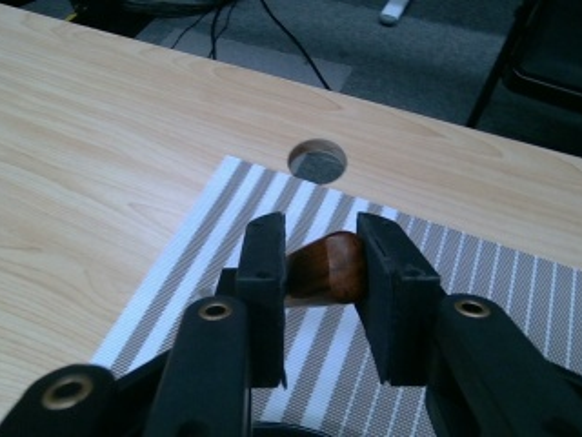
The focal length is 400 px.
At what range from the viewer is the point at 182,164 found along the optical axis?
0.336m

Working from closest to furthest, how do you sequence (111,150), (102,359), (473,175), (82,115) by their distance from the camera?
(102,359)
(473,175)
(111,150)
(82,115)

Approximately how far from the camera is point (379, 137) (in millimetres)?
346

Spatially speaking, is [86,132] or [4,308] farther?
[86,132]

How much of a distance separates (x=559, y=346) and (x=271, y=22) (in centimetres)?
150.9

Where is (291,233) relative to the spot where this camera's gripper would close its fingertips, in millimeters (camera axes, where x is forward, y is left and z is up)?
(185, 7, -3)

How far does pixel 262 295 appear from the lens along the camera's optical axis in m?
0.077

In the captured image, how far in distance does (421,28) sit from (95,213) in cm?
147.1

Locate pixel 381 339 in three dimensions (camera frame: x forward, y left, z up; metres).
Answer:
(0.084, -0.019, -0.026)

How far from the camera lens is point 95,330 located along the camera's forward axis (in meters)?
0.263

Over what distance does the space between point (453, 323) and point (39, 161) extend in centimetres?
37.8

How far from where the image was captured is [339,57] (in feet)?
4.513

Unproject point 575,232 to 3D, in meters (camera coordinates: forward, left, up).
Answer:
(0.294, -0.211, -0.010)

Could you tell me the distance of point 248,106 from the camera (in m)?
0.370

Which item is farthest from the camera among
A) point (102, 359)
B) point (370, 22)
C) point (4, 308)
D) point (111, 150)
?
point (370, 22)

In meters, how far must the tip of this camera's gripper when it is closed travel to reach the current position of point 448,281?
0.196

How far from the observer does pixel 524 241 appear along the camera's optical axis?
0.290 meters

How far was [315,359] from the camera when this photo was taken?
250mm

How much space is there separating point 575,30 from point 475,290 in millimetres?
791

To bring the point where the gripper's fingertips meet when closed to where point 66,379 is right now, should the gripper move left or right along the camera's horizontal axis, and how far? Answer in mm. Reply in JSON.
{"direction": "left", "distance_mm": 41}

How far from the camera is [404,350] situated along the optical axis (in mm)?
79

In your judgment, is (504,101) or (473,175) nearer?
(473,175)

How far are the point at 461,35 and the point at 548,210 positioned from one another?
1355mm

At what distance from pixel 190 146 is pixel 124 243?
0.102m

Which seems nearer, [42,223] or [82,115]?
[42,223]

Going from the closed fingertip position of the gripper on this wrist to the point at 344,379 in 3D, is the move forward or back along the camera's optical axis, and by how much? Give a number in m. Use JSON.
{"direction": "forward", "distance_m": 0.131}

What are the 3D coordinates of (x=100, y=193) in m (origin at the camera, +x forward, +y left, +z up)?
(0.322, 0.157, 0.020)
